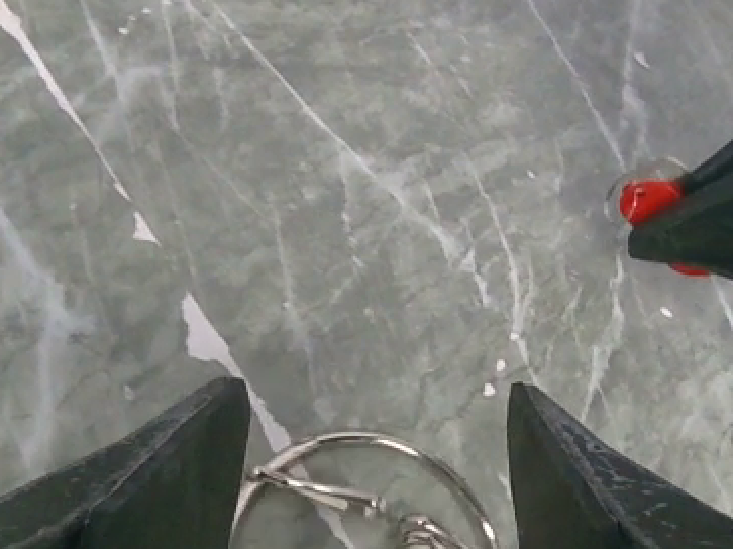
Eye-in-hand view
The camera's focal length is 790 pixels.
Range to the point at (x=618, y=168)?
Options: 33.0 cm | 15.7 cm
33.0 cm
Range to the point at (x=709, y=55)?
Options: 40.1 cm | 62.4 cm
40.1 cm
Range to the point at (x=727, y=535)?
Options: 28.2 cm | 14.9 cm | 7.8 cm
7.8 cm
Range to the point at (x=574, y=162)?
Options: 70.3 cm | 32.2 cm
32.2 cm
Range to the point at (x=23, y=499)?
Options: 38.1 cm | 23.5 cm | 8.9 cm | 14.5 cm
8.9 cm
